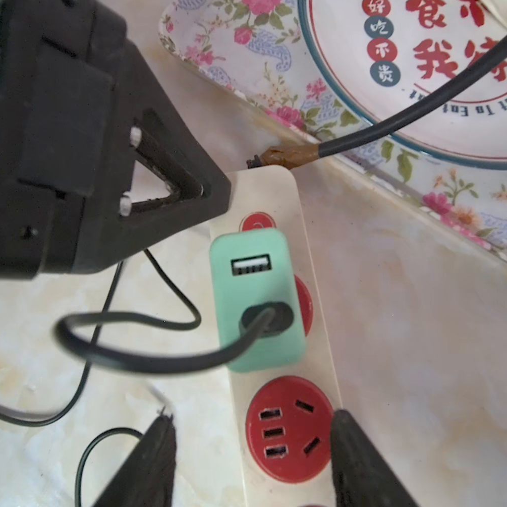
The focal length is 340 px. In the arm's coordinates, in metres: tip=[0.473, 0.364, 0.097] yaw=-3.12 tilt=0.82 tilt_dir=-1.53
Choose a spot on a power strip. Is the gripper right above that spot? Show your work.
Power strip: at (279, 190)
Where the gripper would land: (256, 415)
Gap right in the picture ~ 0.011 m
Gap up in the picture ~ 0.096 m
Picture right, in the arm's axes = (cos(yaw), sin(yaw)) = (cos(-3.12), sin(-3.12)) = (-1.000, -0.022)
Picture up, in the arm's axes = (-sin(yaw), cos(yaw)) = (0.022, -1.000)
Move = gap right * picture right + gap up * picture up = 0.011 * (-1.000, -0.022) + 0.096 * (0.022, -1.000) = (-0.009, -0.096) m
New position = tip + move = (0.473, 0.364) + (-0.009, -0.096) = (0.464, 0.268) m
Distance to move = sqrt((-0.009)**2 + (-0.096)**2) = 0.096 m
Lined up (within 0.02 m)? 0.096 >= 0.02, so no
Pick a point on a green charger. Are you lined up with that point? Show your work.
Green charger: at (255, 301)
Where the gripper would land: (256, 415)
Gap right in the picture ~ 0.000 m
Gap up in the picture ~ 0.035 m
Picture right, in the arm's axes = (cos(yaw), sin(yaw)) = (cos(-3.12), sin(-3.12)) = (-1.000, -0.022)
Picture up, in the arm's axes = (-sin(yaw), cos(yaw)) = (0.022, -1.000)
Move = gap right * picture right + gap up * picture up = 0.000 * (-1.000, -0.022) + 0.035 * (0.022, -1.000) = (0.001, -0.035) m
New position = tip + move = (0.473, 0.364) + (0.001, -0.035) = (0.474, 0.329) m
Distance to move = sqrt(0.001**2 + (-0.035)**2) = 0.035 m
Lined up (within 0.02 m)? 0.035 >= 0.02, so no
